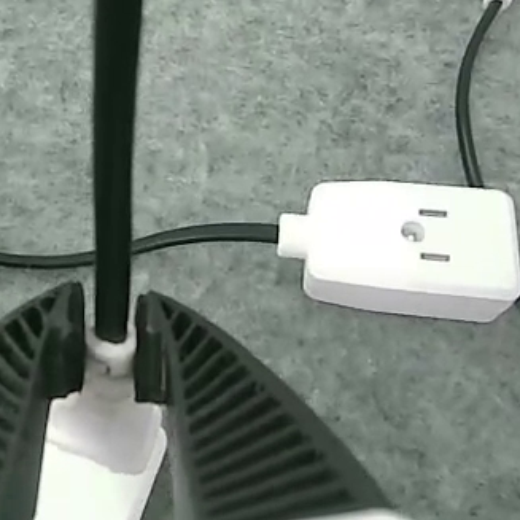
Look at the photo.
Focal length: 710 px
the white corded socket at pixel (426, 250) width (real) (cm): 3
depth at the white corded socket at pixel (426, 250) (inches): 7
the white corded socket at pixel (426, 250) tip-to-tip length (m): 0.06
